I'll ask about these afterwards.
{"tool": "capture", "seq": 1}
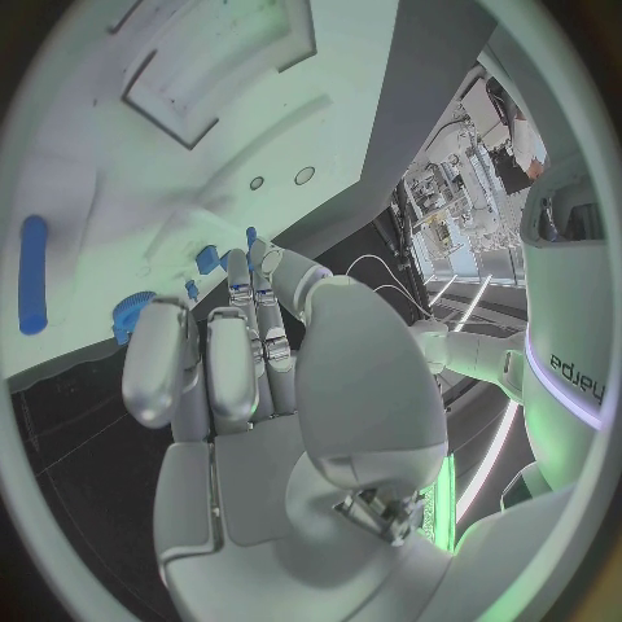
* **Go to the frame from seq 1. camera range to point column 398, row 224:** 25.9 in
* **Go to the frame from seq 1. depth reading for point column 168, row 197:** 3.4 in
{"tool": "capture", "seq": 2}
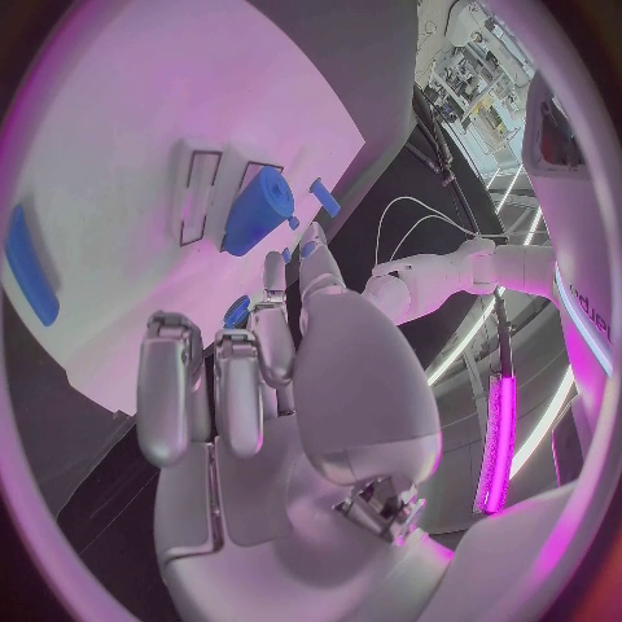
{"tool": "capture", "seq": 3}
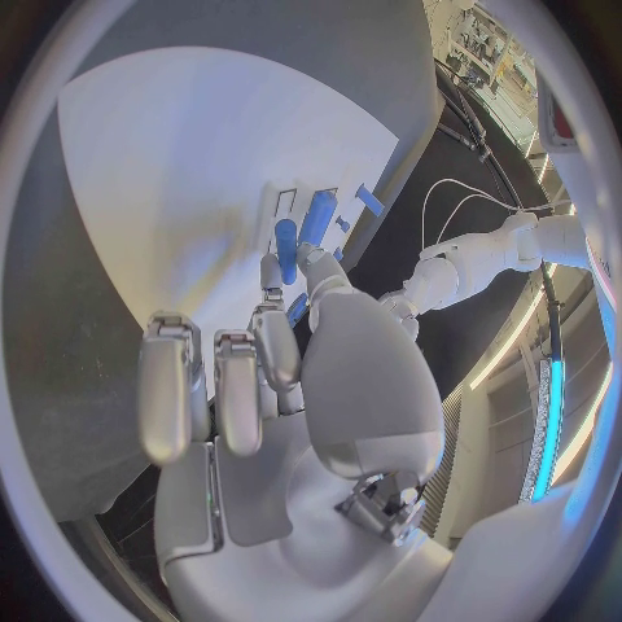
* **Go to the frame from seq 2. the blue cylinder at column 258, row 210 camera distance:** 4.1 in
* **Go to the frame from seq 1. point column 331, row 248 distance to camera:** 26.1 in
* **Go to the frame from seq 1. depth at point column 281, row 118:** 3.3 in
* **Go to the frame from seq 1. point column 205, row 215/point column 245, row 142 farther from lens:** point column 205, row 215
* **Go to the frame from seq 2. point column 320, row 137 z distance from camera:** 5.9 in
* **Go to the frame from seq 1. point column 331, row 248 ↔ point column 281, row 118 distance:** 23.5 in
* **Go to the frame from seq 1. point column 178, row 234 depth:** 4.7 in
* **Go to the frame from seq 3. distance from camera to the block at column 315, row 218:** 6.0 in
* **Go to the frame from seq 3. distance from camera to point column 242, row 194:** 4.1 in
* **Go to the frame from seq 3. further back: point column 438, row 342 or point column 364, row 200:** point column 438, row 342
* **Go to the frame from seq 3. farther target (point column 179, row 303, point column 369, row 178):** point column 369, row 178
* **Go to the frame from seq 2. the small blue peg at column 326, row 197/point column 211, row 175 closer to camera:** point column 211, row 175
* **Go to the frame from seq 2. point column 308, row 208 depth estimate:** 10.6 in
